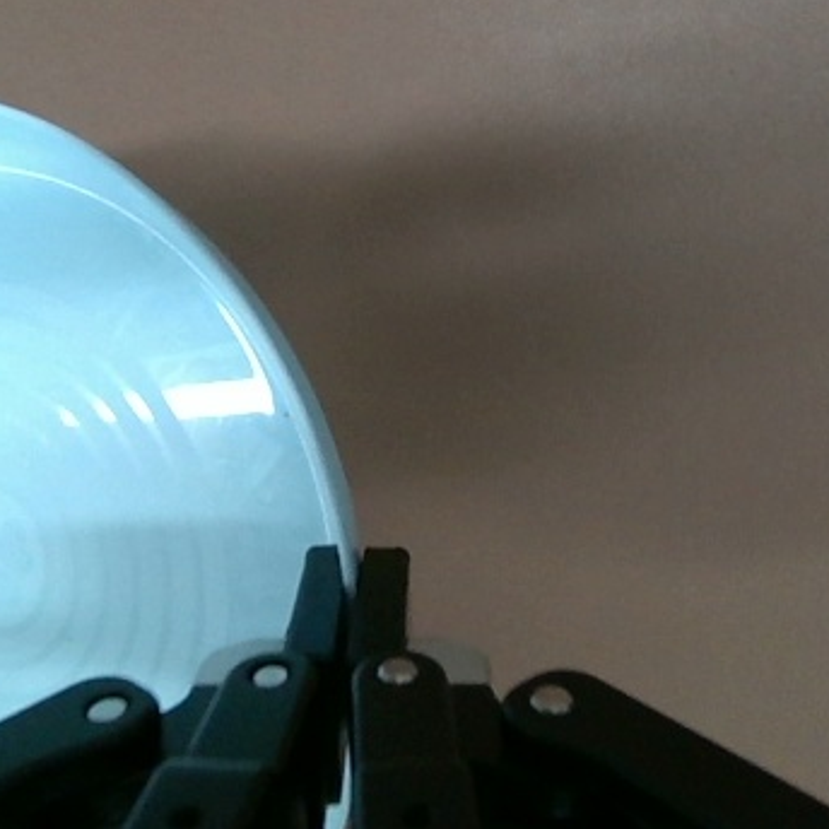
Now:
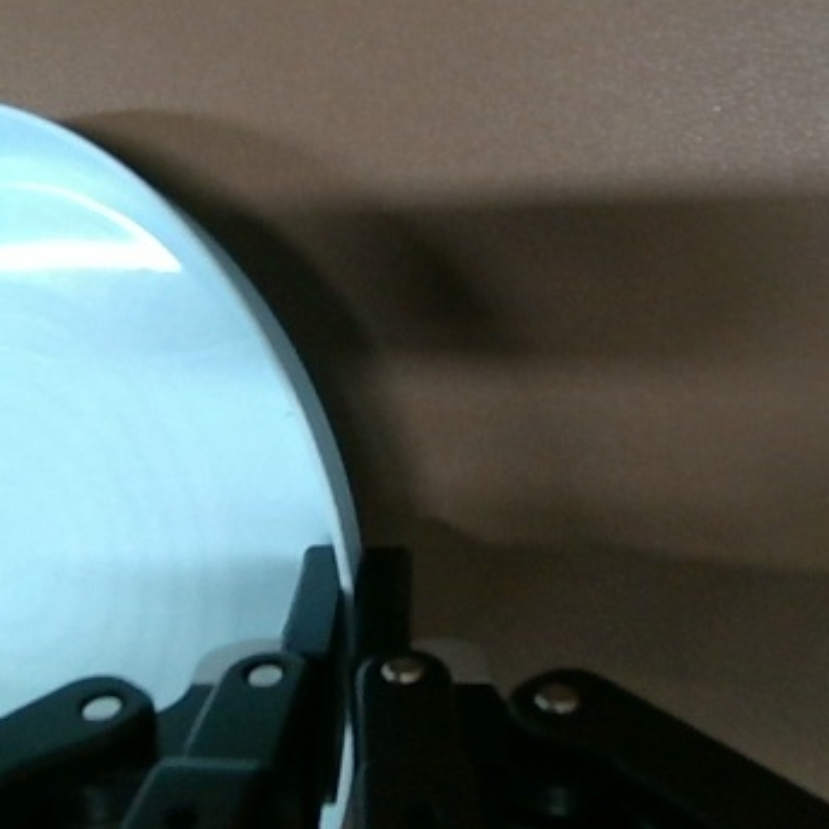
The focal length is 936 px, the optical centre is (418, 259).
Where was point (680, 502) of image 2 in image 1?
[681, 217]
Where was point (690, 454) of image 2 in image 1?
[682, 193]
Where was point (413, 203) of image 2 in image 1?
[523, 95]
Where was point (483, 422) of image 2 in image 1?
[577, 201]
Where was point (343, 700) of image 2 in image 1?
on the gripper
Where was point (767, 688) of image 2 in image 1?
[735, 295]
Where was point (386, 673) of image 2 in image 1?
on the gripper
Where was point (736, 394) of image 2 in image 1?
[699, 159]
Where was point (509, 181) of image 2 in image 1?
[573, 76]
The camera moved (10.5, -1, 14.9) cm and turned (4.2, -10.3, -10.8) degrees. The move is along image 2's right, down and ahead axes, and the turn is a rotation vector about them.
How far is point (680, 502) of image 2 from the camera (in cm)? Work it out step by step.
Same point in image 1: (681, 217)
Lens distortion: small
Without the rotation = (681, 217) rotated by (-4.2, 10.3, 10.8) degrees = (871, 355)
Disparity in x = 871 − 680 = 191 px
Pixels from centre = 871 − 418 = 453 px
Depth = (focal length × move right − pixels from centre × move ahead) ÷ disparity = (936 × 10.5 − 453 × 14.9) ÷ 191 = (9828 − 6749.7) ÷ 191 = 3078.3 ÷ 191 = 16.1 cm
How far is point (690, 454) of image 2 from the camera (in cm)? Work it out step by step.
Same point in image 1: (682, 193)
Lens distortion: small
Without the rotation = (682, 193) rotated by (-4.2, 10.3, 10.8) degrees = (876, 330)
Disparity in x = 876 − 690 = 186 px
Pixels from centre = 876 − 418 = 458 px
Depth = (focal length × move right − pixels from centre × move ahead) ÷ disparity = (936 × 10.5 − 458 × 14.9) ÷ 186 = (9828 − 6824.2) ÷ 186 = 3003.8 ÷ 186 = 16.1 cm
